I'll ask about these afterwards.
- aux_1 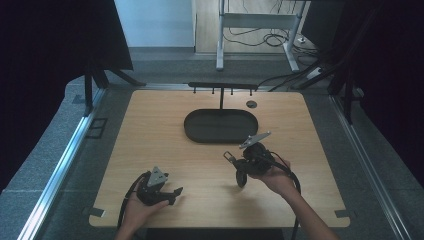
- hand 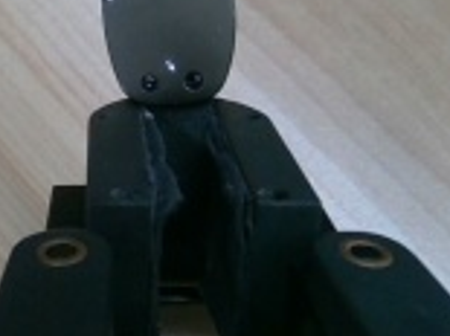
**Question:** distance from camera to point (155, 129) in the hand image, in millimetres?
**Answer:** Point (155, 129) in the hand image sits about 102mm away.

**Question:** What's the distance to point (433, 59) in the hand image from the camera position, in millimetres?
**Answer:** Its depth is about 227mm.

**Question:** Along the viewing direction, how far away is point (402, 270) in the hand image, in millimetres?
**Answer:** 74mm.

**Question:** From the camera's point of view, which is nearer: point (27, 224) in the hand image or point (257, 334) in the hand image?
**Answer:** Point (257, 334) in the hand image.

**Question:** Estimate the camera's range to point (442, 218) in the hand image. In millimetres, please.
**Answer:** Depth: 214mm.

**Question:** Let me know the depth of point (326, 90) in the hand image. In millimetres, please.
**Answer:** Maybe 221mm.

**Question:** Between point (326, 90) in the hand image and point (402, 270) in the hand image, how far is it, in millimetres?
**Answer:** That's roughly 152mm.

